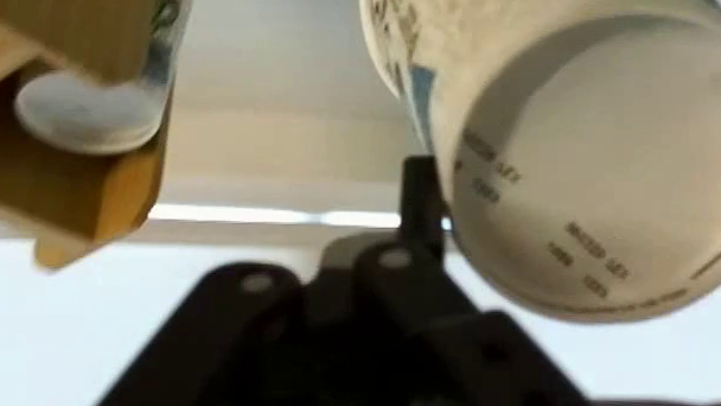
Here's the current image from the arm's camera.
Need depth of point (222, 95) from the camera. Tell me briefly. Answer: Maybe 110.3 centimetres.
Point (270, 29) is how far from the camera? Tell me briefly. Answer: It's roughly 99.4 centimetres from the lens.
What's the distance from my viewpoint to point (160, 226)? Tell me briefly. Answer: Depth: 119.8 centimetres.
